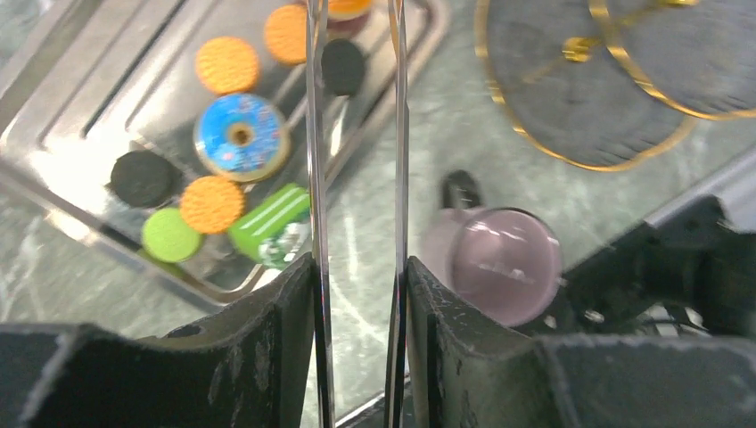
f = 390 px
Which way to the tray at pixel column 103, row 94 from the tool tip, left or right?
Left
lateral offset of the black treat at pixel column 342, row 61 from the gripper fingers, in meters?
Left 0.025 m
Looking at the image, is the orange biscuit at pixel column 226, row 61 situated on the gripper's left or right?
Left
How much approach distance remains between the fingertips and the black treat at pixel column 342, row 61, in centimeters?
22.9 cm
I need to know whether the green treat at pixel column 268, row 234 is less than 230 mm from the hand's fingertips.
Yep
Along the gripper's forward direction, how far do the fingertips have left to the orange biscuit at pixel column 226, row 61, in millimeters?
214 mm
